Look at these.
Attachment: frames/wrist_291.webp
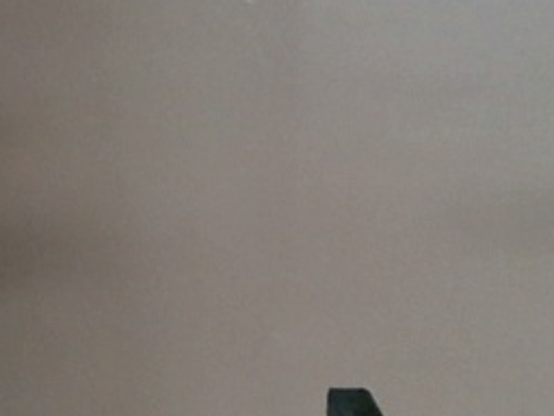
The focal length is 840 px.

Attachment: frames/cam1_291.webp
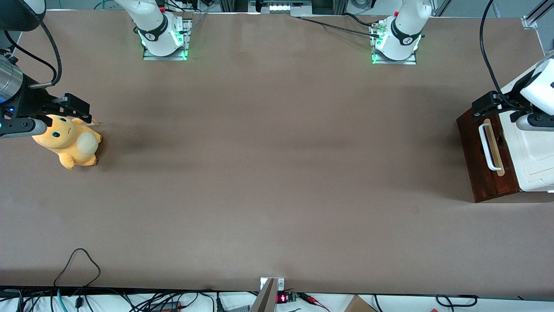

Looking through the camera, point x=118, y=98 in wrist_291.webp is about 56.1 cm away.
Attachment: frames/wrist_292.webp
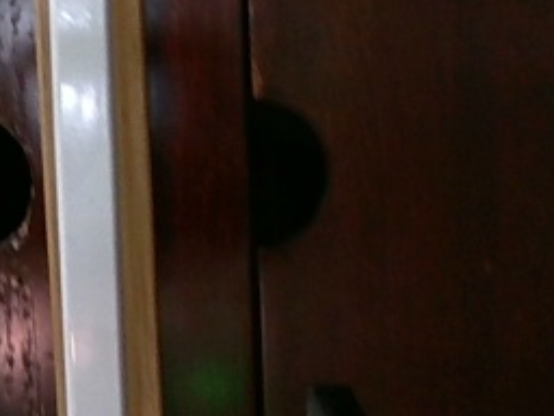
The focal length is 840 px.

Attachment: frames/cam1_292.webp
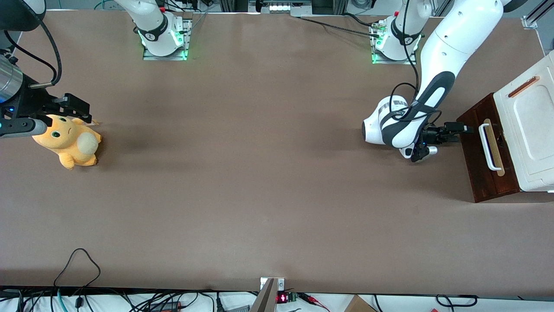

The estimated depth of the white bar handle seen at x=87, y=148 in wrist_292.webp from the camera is 19.6 cm.
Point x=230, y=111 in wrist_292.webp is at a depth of 22.8 cm.
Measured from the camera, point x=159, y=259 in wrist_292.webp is 23.3 cm away.
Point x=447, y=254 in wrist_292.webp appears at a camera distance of 24.3 cm.
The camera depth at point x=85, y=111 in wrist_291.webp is 56.1 cm.
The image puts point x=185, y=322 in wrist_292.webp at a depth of 23.7 cm.
